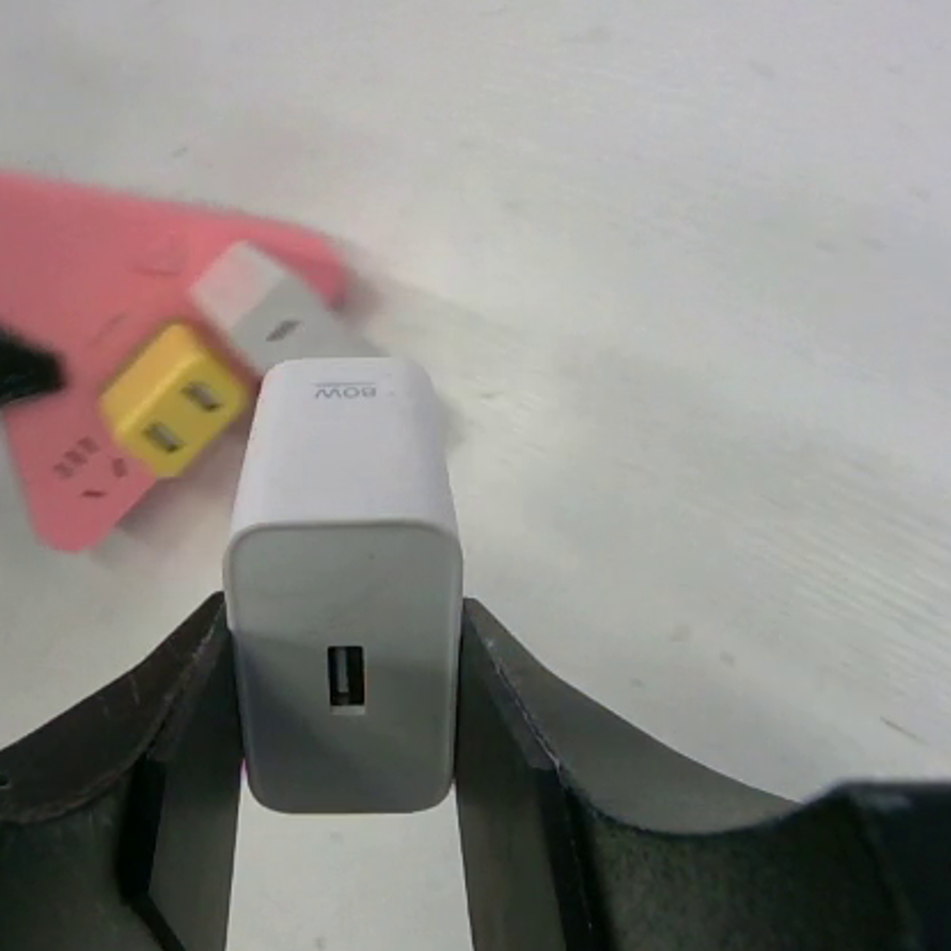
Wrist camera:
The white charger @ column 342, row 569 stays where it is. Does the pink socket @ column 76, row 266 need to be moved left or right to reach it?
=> Right
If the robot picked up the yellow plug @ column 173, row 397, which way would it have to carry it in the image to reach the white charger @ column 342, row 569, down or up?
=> Down
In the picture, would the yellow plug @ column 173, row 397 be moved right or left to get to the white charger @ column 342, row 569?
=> Right
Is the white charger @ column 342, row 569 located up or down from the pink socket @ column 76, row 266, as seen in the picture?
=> Down
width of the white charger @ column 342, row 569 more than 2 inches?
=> No
